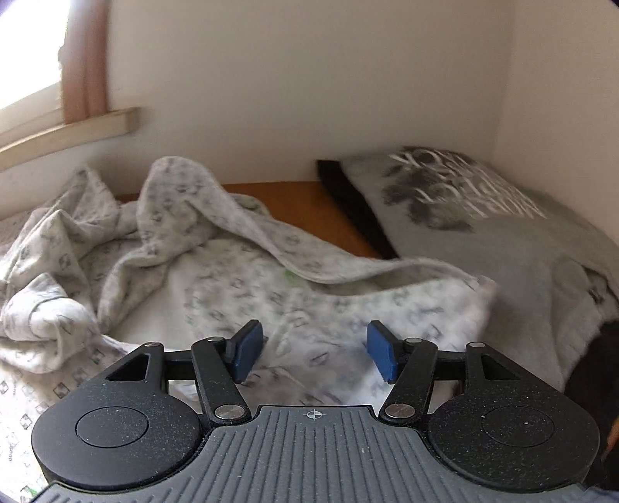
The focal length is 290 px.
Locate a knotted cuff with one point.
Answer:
(42, 317)

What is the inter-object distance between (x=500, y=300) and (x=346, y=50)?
33.7cm

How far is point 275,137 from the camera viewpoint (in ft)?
1.156

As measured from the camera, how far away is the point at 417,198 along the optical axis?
0.276 m

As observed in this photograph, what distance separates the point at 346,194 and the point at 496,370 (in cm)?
29.0

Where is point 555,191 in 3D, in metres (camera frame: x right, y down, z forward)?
(0.372, -0.109, 0.334)

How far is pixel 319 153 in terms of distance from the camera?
1.245ft

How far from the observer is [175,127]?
1.006ft

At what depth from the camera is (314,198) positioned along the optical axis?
1.174 ft

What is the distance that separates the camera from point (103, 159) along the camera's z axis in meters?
0.296

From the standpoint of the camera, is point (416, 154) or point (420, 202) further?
point (416, 154)

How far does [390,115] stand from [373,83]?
0.176 feet

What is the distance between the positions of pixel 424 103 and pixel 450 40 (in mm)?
119

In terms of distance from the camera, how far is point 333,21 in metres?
0.273

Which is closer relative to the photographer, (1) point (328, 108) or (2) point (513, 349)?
(2) point (513, 349)

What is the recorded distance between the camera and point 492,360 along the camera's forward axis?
0.074 meters

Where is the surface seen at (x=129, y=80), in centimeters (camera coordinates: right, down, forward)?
(-23.3, -22.1, 24.8)

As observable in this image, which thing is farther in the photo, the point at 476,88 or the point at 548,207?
the point at 476,88
